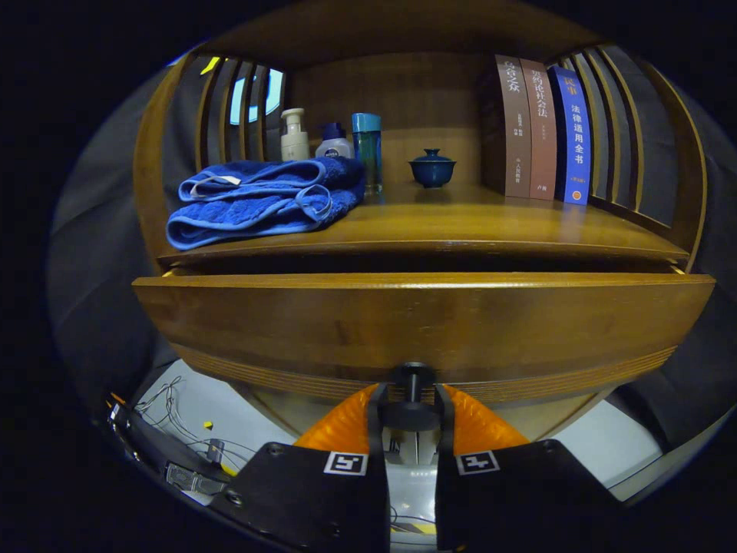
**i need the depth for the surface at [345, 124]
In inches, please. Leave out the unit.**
15.7

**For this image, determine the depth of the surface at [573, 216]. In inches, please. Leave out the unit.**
7.0

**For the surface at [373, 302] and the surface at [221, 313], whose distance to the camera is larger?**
surface at [221, 313]

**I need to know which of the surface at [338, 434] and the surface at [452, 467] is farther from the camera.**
surface at [338, 434]

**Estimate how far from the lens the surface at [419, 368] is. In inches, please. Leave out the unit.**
4.9

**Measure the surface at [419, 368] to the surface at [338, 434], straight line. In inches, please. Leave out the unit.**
2.4

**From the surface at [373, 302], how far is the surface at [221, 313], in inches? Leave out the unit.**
4.1

